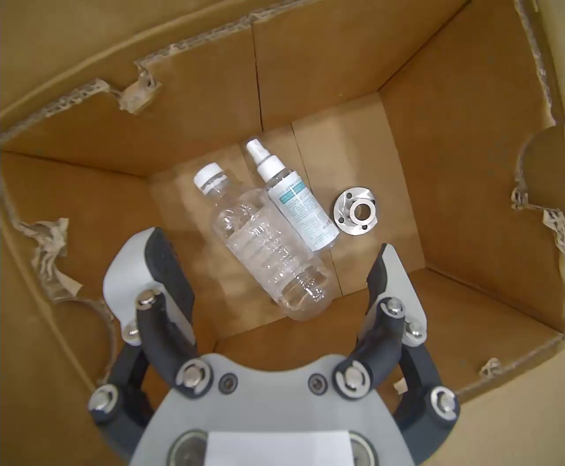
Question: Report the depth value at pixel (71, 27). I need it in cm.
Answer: approx. 6 cm

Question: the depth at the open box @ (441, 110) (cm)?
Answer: approx. 17 cm

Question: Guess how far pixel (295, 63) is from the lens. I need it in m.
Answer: approx. 0.13 m

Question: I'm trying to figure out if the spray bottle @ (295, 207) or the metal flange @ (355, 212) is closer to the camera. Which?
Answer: the spray bottle

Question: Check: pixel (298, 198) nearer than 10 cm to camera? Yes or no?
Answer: no

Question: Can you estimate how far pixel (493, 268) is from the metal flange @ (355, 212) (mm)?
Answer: approx. 134 mm

